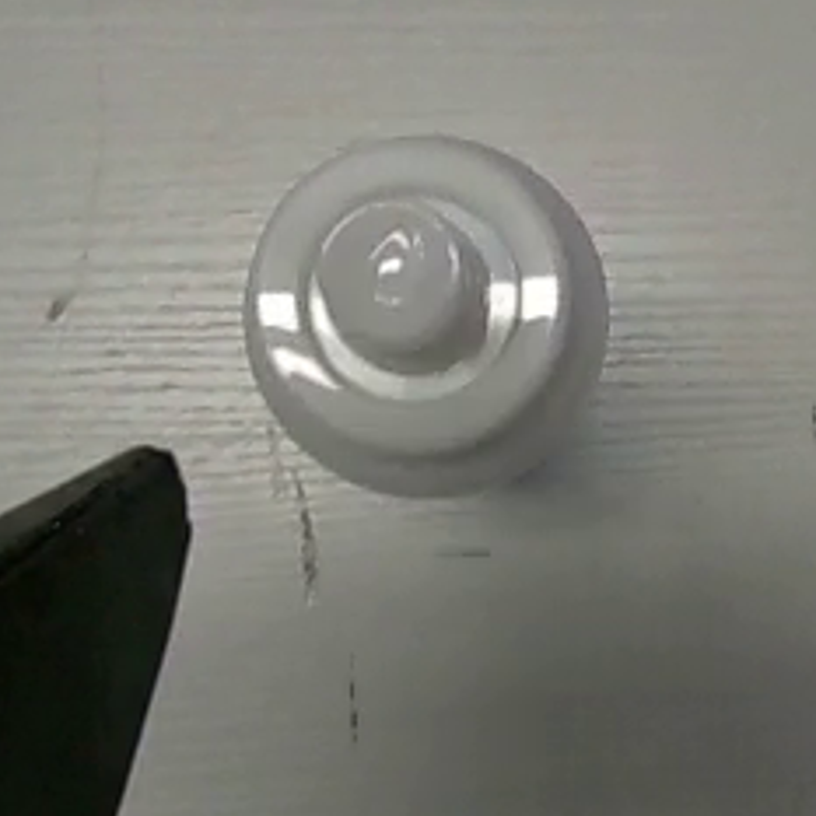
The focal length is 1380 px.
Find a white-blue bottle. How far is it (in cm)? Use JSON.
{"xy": [429, 316], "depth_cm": 13.9}
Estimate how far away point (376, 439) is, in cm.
14.4
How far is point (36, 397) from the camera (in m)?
0.275
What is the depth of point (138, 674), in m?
0.138
